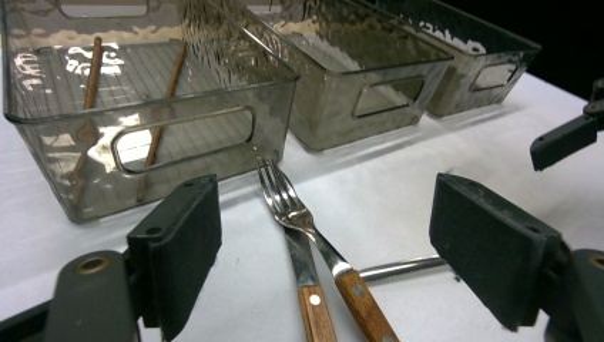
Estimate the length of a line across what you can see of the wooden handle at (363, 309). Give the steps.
Physical size ≈ 1.4 cm
Edges: (353, 316), (376, 303)
Size in pixels = √((376 − 353)² + (316 − 303)²) = 26 px
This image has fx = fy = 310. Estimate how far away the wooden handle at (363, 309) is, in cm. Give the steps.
Distance = focal length × physical size / size in pixels = 310 × 1.4 / 26 = 16.7 cm
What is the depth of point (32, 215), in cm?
18.4
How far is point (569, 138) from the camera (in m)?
0.203
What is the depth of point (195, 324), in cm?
15.6
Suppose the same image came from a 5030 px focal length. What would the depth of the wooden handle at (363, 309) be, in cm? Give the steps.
Distance = focal length × physical size / size in pixels = 5030 × 1.4 / 26 = 270.8 cm
